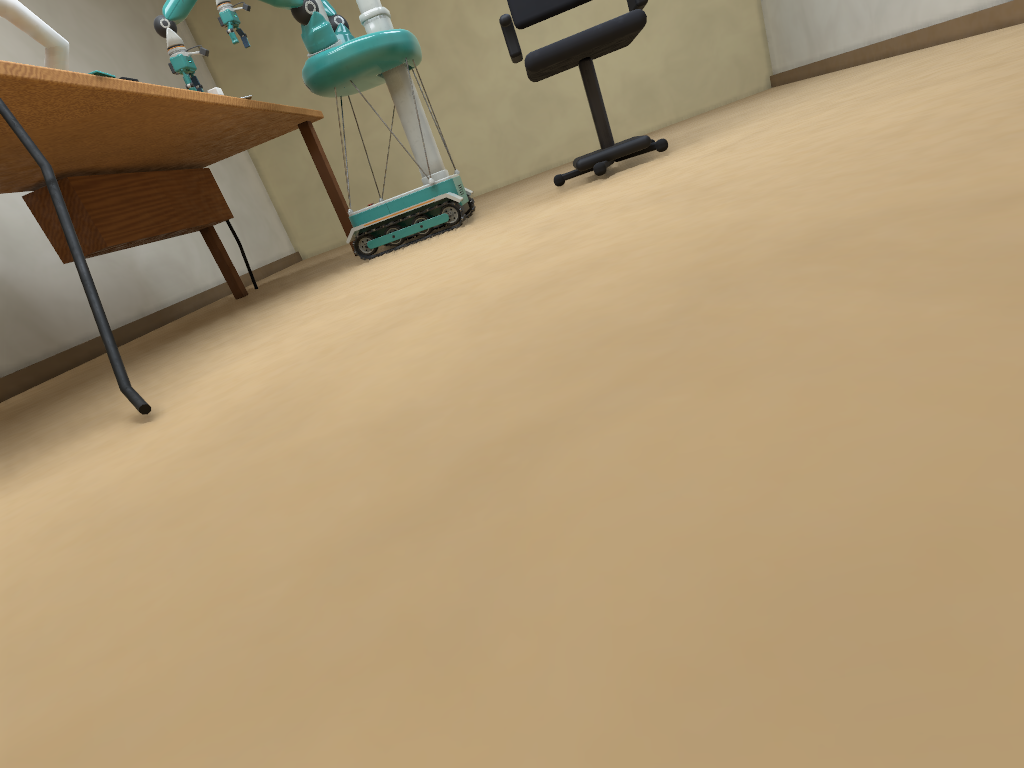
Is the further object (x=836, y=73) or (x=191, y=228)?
(x=836, y=73)

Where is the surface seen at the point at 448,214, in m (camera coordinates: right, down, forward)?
(-0.283, -0.755, 2.601)

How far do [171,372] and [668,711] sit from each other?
159.5 cm

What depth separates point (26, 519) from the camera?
2.369 feet

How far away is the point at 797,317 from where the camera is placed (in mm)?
485

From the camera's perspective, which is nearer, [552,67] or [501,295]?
[501,295]

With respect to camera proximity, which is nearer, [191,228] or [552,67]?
[552,67]

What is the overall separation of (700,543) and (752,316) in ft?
0.98

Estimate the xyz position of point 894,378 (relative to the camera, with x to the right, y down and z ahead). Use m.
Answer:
(0.233, -0.003, 0.355)

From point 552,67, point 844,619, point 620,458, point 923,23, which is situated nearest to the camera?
point 844,619

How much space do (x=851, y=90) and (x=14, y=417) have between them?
305.7cm

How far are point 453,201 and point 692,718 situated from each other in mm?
2573

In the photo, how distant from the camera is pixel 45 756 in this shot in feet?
1.00

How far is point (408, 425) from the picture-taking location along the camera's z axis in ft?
1.86

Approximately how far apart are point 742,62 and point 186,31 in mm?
4570

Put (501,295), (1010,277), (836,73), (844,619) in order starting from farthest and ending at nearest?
(836,73) > (501,295) > (1010,277) > (844,619)

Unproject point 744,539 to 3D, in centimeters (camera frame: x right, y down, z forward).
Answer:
(11.0, 7.3, 27.6)

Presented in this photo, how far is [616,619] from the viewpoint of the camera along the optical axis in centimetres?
25.8

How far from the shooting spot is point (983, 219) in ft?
1.78

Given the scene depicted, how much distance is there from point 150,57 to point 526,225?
408.8 centimetres

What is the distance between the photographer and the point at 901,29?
3042 mm

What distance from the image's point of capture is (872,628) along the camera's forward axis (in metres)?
0.21

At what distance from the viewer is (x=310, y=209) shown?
5371mm
